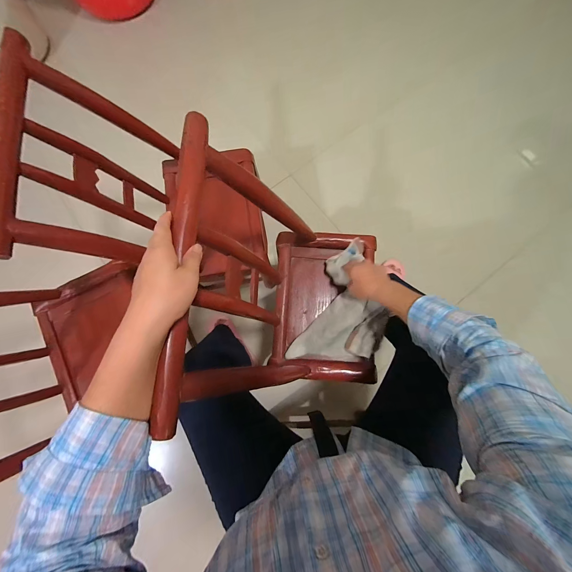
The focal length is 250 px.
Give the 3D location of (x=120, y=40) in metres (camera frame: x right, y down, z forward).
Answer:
(-0.820, -1.218, 1.242)

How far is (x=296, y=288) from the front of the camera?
2.118 ft

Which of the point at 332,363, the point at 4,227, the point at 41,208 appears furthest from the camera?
the point at 41,208

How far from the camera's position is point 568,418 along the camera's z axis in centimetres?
22.1

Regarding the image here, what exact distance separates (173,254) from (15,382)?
104.0 cm

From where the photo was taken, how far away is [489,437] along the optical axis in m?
0.228

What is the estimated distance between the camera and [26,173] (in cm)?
39.7

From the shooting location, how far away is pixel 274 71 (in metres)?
1.188

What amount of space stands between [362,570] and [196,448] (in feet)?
1.197

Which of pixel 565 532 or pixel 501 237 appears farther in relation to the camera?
pixel 501 237

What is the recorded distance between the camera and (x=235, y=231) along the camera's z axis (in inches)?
27.16

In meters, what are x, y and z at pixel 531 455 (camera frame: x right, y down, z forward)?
(0.185, 0.128, 0.189)

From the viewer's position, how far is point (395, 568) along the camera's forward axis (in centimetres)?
16.2

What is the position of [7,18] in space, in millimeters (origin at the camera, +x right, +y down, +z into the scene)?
(-1176, -1128, 1056)

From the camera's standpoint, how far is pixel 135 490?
239 mm

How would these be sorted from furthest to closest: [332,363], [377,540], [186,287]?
[332,363]
[186,287]
[377,540]

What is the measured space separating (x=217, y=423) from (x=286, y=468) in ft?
0.511

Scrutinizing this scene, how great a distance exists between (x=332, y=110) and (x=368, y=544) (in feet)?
4.868

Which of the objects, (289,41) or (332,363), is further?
(289,41)

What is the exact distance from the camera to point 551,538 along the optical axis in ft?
0.474

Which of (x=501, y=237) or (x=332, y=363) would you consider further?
(x=501, y=237)

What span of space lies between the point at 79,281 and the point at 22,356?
7.88 inches

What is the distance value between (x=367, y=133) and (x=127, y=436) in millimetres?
1396
